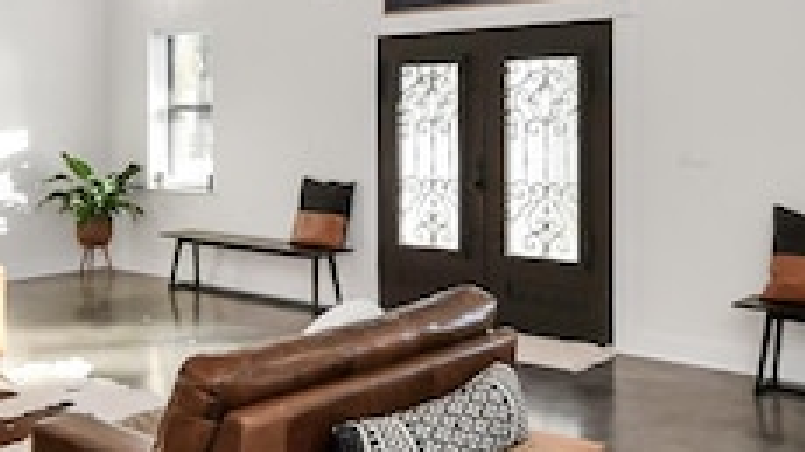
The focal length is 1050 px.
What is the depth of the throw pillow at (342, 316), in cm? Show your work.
Edges: (301, 331), (383, 311)
Real size ≈ 25.3 cm
Size in the image = sqrt((383 - 301)^2 + (331 - 311)^2) = 84 px
Depth = focal length * real size / size in the image = 1050 * 25.3 / 84 = 316.2 cm
